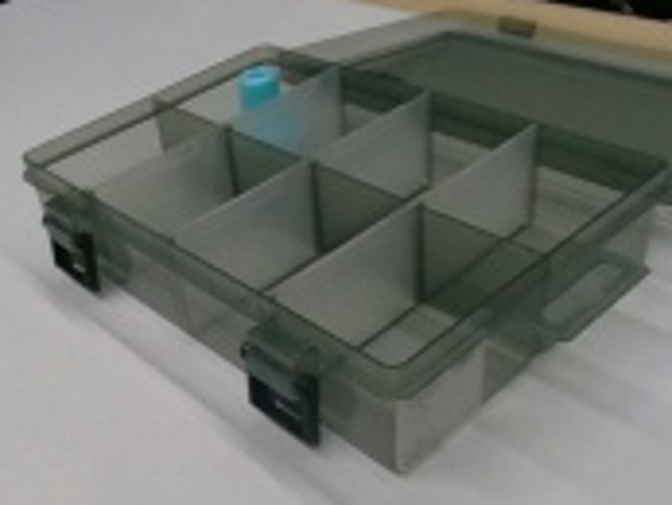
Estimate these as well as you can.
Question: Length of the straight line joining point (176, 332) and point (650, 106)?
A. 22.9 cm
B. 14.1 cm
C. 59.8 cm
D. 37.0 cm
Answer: A.

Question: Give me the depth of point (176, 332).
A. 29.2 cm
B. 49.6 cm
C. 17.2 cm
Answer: A.

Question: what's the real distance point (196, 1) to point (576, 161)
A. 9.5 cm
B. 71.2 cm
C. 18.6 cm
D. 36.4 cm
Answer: D.

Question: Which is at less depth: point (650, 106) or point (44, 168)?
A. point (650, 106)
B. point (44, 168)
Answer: B.

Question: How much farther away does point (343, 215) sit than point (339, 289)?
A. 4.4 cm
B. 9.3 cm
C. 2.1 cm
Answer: A.

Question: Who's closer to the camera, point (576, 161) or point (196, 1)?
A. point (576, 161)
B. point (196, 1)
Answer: A.

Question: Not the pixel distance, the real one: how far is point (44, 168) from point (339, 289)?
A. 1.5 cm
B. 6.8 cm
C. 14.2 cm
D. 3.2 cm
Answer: C.

